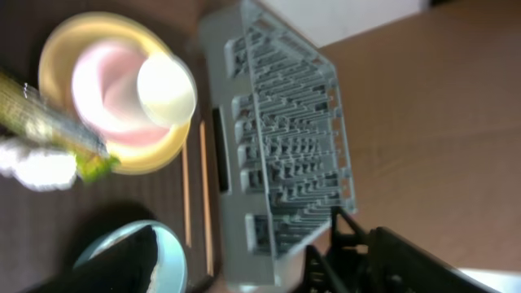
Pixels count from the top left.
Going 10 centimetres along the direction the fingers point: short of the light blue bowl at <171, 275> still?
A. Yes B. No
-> A
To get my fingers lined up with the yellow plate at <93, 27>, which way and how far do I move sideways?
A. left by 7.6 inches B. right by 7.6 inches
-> A
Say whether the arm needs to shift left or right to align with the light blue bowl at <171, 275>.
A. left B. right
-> A
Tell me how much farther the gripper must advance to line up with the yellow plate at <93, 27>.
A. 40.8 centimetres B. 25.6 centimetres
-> B
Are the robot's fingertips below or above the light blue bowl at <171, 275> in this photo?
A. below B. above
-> B
